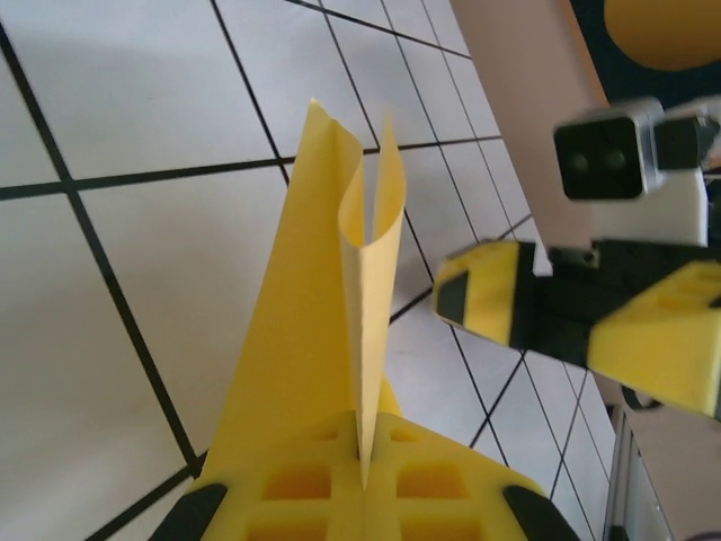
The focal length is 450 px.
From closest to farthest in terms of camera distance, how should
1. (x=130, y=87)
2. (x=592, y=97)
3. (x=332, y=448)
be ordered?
(x=332, y=448)
(x=130, y=87)
(x=592, y=97)

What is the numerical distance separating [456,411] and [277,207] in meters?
0.172

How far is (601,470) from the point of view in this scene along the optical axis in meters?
0.474

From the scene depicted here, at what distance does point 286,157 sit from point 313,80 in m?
0.067

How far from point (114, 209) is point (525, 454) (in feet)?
1.080

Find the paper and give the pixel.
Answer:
(295, 338)

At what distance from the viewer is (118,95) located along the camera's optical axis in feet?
0.537

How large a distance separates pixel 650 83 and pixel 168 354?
600mm

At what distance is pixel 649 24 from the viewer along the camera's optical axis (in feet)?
1.652

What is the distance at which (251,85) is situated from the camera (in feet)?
0.723

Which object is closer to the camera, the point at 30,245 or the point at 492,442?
the point at 30,245

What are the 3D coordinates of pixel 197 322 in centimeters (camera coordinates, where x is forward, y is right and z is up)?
(16.3, -5.9, -1.8)

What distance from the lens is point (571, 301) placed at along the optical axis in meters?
0.238

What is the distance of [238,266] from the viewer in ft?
0.605

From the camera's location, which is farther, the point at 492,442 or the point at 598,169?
the point at 492,442

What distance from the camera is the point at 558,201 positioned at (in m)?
0.591

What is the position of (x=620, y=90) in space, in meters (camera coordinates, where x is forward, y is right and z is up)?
(0.531, 0.315, 0.219)

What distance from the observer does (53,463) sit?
11.9 centimetres
